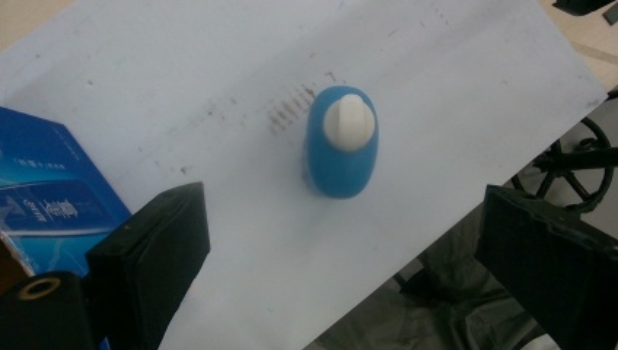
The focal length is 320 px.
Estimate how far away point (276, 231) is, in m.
0.38
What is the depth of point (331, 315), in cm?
38.3
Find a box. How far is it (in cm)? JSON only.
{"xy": [63, 209], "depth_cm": 27.5}
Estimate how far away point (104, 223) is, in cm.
31.3
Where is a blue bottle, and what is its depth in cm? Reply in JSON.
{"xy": [341, 126], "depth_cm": 19.5}
